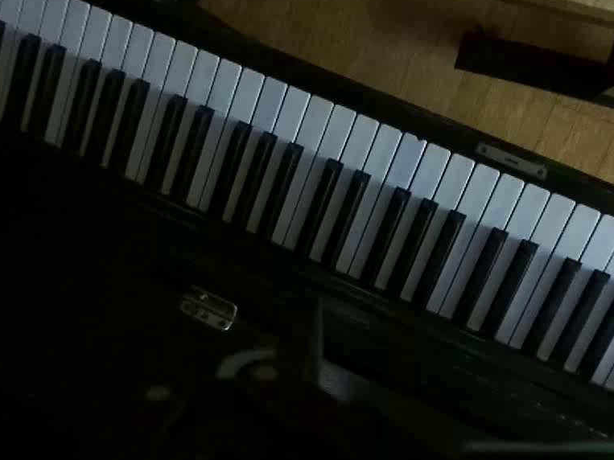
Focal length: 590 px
Operator: what is distance of pixel [459, 205] to the camera
Robot: Somewhere near 52.6 cm.
Operator: Pixel [317, 38] is how far from the camera?
Robot: Close to 135.2 cm.
Operator: How far does pixel [166, 63] lie from the point of view of this shot?
Robot: 58.6 cm, roughly.
Operator: Estimate, in the real 3D scene, the distance from pixel [317, 38] to pixel [98, 61].
Robot: Just about 82.8 cm.
Operator: which one closer to camera, pixel [302, 5] or pixel [98, 61]?
Robot: Pixel [98, 61] is in front.
Operator: So how far away from us is pixel [533, 403] in this picture?
Robot: Roughly 48.2 cm from the viewpoint.
Operator: Where along the depth axis is pixel [555, 310], counting from the camera?
Robot: That's 51.0 cm.
